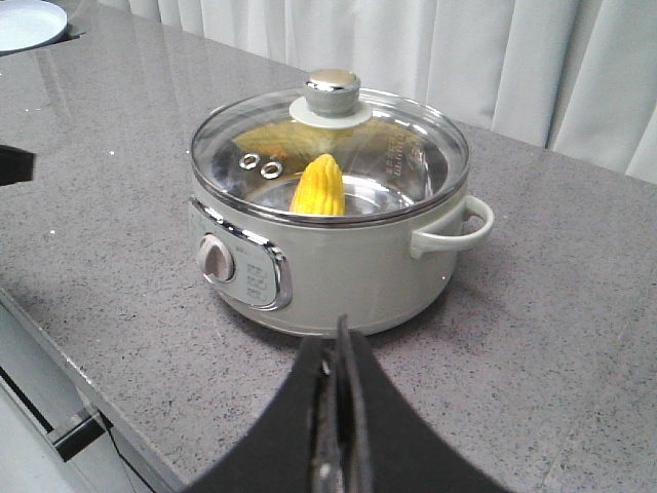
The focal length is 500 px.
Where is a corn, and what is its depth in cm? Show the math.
Position in the image: (319, 186)
Edge pixels: (298, 184), (344, 184)
Span in the image = 344 − 298 = 46 px
True span ≈ 4.4 cm
Distance = focal length × true span ÷ span in the image = 500 × 4.4 ÷ 46 = 47.8 cm
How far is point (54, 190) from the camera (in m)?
0.62
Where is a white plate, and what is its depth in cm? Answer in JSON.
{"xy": [26, 23], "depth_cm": 111.9}
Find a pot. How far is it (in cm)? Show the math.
Position in the image: (339, 257)
Edge pixels: (190, 210), (492, 214)
Span in the image = √((492 − 190)² + (214 − 210)²) = 302 px
True span ≈ 23.4 cm
Distance = focal length × true span ÷ span in the image = 500 × 23.4 ÷ 302 = 38.7 cm
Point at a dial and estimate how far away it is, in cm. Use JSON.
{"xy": [216, 258], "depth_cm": 39.1}
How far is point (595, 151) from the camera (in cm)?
68.9
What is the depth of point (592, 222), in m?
0.59
